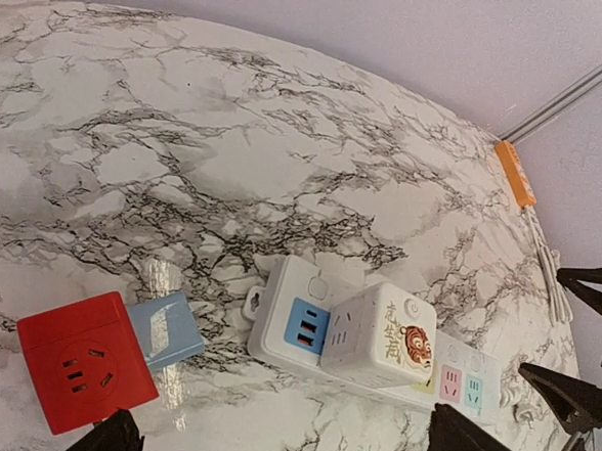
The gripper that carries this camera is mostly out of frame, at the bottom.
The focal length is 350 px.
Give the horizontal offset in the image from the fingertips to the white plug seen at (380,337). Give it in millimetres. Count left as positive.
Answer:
-56
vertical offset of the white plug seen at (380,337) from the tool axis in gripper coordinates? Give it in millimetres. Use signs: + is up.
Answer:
-38
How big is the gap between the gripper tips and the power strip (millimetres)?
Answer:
157
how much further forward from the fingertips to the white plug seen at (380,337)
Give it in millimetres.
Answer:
91
